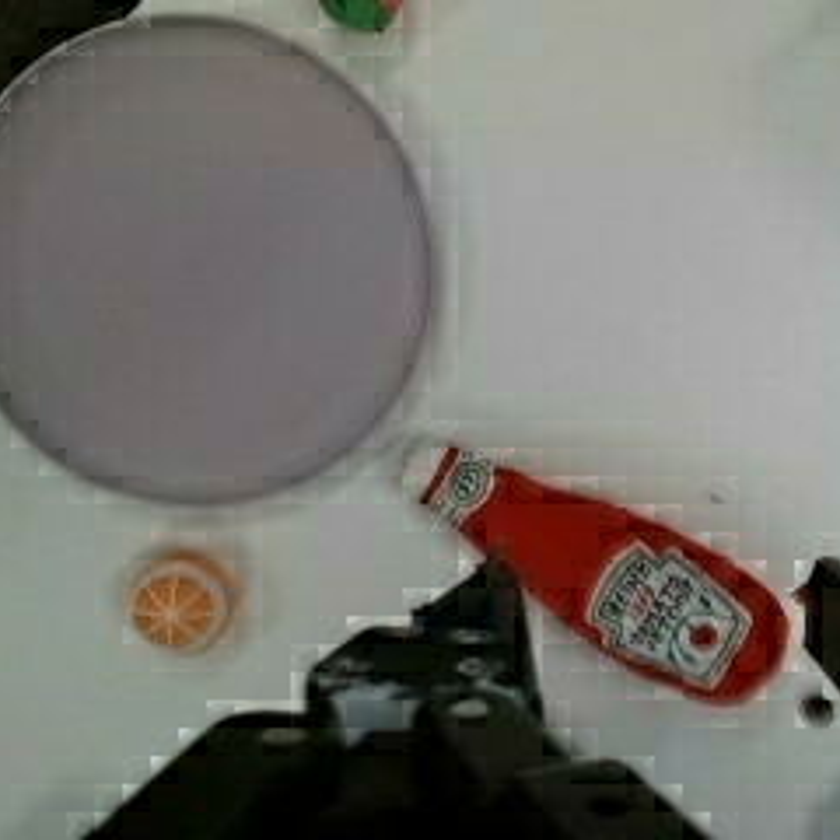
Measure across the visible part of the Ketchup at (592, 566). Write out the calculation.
Real size ≈ 18.7 cm
Edges: (432, 480), (777, 666)
Apparent size = √((777 - 432)² + (666 - 480)²) = 392 px
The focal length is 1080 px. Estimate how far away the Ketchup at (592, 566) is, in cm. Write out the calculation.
Distance = focal length × real size / apparent size = 1080 × 18.7 / 392 = 51.5 cm
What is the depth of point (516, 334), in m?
0.560
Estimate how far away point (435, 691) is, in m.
0.113
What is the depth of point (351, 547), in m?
0.564
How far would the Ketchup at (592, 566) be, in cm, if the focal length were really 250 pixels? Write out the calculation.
Distance = focal length × real size / apparent size = 250 × 18.7 / 392 = 11.9 cm
